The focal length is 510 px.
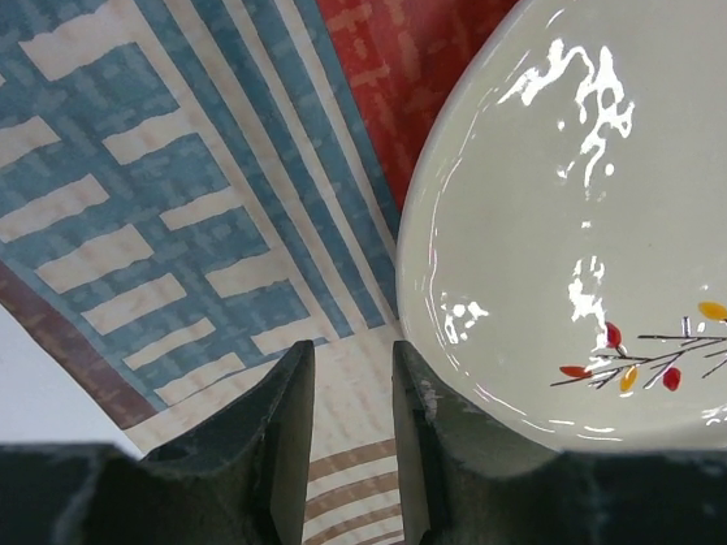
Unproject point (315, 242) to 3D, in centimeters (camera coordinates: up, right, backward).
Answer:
(0.9, -1.5, -15.7)

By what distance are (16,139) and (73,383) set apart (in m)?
0.09

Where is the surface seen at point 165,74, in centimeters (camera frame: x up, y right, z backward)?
(4.9, -4.9, -12.5)

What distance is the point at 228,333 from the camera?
0.17m

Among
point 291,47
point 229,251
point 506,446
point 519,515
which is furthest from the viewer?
point 229,251

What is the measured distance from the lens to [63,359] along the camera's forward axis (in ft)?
0.55

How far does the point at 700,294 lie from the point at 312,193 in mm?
129

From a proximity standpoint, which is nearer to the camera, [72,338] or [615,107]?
[615,107]

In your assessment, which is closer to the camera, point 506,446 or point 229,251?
point 506,446

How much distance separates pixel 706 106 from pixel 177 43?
0.14m

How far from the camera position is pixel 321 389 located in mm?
193

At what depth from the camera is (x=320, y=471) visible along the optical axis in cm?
22.0

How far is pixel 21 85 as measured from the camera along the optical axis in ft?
0.40

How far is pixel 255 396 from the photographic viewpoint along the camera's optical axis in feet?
0.33

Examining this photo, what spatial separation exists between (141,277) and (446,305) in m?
0.10

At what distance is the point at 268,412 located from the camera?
3.54 inches

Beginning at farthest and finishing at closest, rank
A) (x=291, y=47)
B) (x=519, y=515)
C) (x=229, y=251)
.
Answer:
(x=229, y=251)
(x=291, y=47)
(x=519, y=515)

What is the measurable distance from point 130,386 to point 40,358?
3.3cm

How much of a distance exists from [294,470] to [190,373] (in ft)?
0.33

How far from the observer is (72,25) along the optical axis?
11.5 centimetres

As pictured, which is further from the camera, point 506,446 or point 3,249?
point 3,249

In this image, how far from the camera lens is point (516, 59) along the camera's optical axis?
122 mm

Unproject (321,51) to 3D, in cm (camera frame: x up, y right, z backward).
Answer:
(5.5, -1.0, -12.6)
